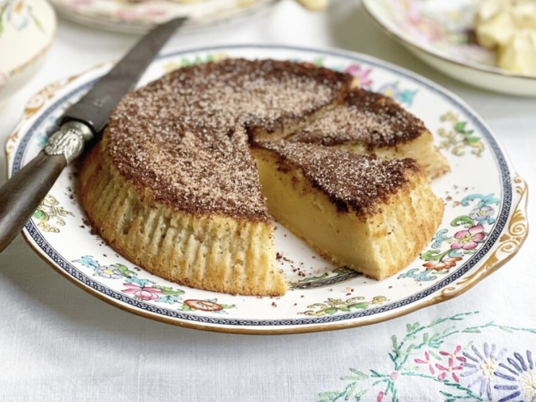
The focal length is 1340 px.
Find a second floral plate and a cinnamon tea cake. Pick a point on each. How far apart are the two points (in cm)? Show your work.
Second floral plate: pixel (310, 275), depth ≈ 65.2 cm
Cinnamon tea cake: pixel (253, 177), depth ≈ 66.0 cm
Offset across the image ≈ 5.5 cm
Depth offset = 66.0 − 65.2 = 0.8 cm
Total distance = √(offset across the image² + depth offset²) = √(5.5² + 0.8²) = 5.6 cm
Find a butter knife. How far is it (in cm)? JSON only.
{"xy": [53, 159], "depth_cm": 65.8}
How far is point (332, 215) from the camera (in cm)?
65.3
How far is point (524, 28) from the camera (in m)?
0.82
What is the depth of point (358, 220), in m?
0.64
